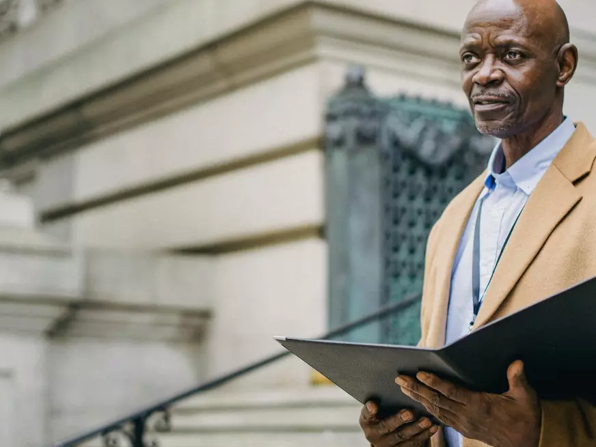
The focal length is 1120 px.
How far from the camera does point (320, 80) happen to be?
374 inches

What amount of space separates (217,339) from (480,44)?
25.8 feet

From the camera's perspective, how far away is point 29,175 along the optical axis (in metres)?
13.6

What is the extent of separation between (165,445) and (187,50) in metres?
4.15

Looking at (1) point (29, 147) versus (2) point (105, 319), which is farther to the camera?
(1) point (29, 147)

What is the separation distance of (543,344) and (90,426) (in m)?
7.44

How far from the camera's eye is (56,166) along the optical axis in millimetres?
13002

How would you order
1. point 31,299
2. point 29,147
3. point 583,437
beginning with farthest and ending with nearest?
point 29,147 > point 31,299 > point 583,437

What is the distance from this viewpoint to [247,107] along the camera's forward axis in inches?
406

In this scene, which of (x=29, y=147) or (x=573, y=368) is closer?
(x=573, y=368)

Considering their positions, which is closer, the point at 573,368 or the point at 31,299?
the point at 573,368

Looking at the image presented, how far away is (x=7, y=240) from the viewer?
8.37m

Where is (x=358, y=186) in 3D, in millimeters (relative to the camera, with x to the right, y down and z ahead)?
(493, -298, 9117)

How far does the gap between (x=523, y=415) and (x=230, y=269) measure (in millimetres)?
8214

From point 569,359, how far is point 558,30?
0.75 meters

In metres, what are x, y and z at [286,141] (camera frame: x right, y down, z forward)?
(-0.10, -0.72, 9.75)

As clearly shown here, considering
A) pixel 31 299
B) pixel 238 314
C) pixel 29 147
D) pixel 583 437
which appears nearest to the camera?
pixel 583 437

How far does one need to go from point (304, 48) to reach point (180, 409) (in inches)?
127

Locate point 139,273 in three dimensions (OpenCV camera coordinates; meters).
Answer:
(-1.34, 0.42, 9.45)

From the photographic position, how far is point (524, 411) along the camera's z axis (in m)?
2.04

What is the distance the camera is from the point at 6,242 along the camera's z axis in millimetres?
8341

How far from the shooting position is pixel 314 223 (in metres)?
9.44

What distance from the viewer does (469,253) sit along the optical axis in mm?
2552
